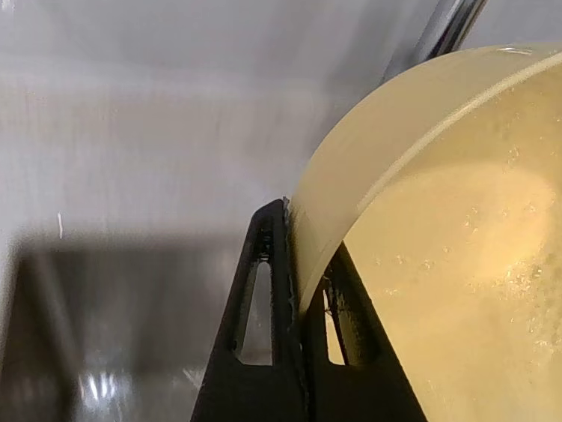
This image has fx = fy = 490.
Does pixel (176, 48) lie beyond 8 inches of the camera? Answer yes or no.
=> Yes.
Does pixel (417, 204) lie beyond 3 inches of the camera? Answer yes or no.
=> Yes.
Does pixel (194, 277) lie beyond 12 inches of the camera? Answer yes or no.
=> Yes.
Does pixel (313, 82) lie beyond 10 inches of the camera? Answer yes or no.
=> Yes.
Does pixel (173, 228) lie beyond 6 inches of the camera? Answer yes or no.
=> Yes.
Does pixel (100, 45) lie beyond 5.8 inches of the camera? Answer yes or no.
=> Yes.
